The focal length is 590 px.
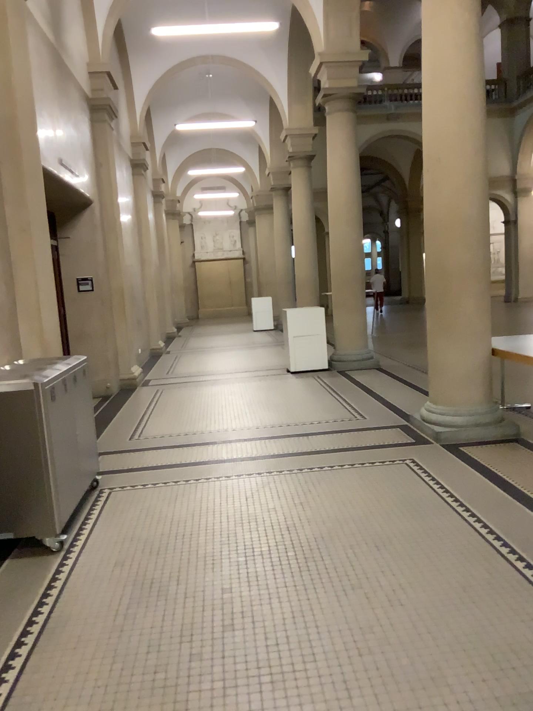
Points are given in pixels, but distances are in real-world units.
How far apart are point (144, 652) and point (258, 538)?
1.08 metres

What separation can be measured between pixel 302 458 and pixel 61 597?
228cm

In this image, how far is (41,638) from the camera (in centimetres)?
255

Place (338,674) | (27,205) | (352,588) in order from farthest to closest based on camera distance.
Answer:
1. (27,205)
2. (352,588)
3. (338,674)

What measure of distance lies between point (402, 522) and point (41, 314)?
3.24 metres

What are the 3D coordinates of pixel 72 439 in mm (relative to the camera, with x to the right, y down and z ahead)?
(-1275, 557, 3846)

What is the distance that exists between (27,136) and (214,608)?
3772 mm

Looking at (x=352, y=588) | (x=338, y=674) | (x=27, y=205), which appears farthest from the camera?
(x=27, y=205)

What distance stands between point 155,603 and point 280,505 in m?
1.25

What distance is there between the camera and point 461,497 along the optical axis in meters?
3.74

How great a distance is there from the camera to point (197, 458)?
4.79 metres

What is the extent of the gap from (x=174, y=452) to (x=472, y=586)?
277cm

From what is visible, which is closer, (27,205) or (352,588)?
(352,588)

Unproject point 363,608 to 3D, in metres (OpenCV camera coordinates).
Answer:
(0.43, 1.13, 2.61)

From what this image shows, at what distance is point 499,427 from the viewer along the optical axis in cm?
497

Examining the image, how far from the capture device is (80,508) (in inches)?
154

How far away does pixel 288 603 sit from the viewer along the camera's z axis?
8.82 ft

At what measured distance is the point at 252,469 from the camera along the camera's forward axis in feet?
15.0

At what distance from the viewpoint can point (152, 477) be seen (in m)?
4.52

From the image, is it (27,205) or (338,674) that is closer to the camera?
(338,674)

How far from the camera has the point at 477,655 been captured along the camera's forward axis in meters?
2.25

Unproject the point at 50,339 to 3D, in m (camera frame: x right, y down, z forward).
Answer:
(-1.84, -0.12, 4.99)
